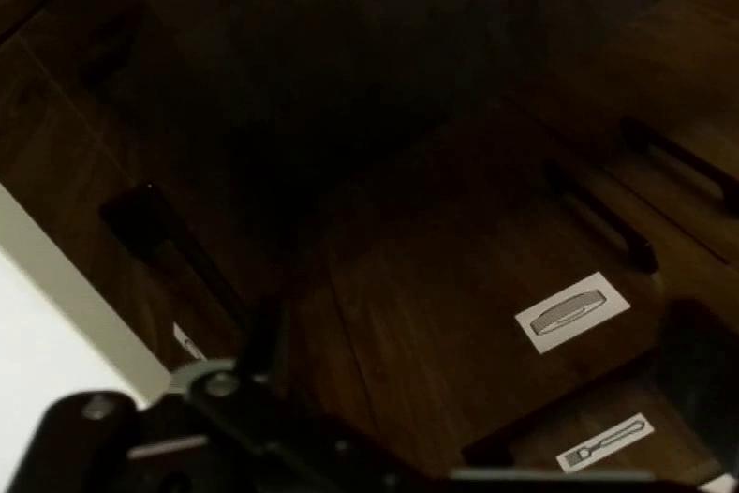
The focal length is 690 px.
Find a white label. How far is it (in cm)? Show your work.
Location: (591, 301)
Endpoints: (527, 335), (615, 289)
Apparent span = √((615 − 527)² + (335 − 289)²) = 99 px
Real span ≈ 9.5 cm
Depth = focal length × real span / apparent span = 690 × 9.5 / 99 = 66.2 cm
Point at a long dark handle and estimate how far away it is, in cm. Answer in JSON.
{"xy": [641, 137], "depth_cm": 81.6}
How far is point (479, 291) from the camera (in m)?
0.76
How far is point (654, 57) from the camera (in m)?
0.96
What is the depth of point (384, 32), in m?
1.11
